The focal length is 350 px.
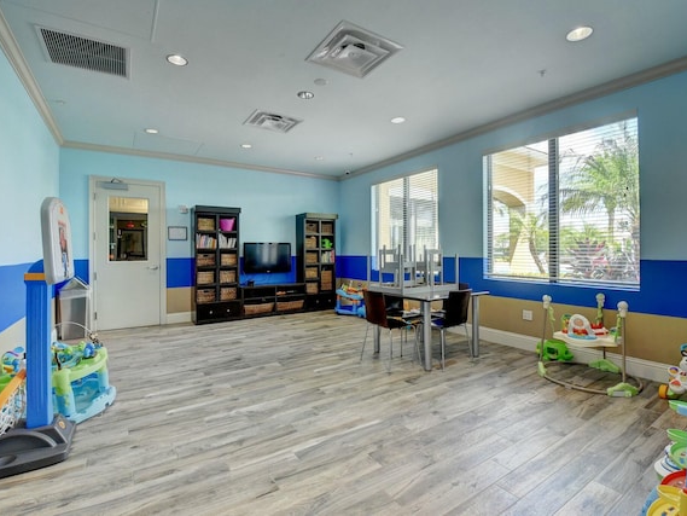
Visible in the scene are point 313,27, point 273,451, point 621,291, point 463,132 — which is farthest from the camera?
point 463,132

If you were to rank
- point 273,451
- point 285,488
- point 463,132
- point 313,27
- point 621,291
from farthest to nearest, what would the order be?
point 463,132 → point 621,291 → point 313,27 → point 273,451 → point 285,488

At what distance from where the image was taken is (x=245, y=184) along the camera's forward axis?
677 centimetres

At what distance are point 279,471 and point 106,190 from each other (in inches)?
215

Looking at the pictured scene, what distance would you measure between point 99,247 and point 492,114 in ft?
19.6

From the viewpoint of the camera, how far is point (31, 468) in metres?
2.02

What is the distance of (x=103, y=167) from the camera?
560cm

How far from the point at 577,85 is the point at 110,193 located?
6.44 m

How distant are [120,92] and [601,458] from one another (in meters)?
5.06

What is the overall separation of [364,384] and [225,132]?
151 inches

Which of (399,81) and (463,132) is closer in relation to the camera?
(399,81)

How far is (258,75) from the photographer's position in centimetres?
338

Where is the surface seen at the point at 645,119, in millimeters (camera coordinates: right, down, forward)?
(2842, -1306, 3246)

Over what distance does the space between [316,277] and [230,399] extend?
435 cm

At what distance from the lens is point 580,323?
130 inches

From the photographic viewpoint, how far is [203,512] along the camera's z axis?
166 cm

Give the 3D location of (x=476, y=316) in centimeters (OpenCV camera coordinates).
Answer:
(150, 66, 395)

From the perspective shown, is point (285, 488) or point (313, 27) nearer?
point (285, 488)

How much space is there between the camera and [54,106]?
13.4ft

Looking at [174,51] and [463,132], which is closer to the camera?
[174,51]

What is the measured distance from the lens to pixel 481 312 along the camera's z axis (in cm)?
476

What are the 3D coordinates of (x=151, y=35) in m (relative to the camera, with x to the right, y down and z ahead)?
(-1.47, -1.71, 2.75)

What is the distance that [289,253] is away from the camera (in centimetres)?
705
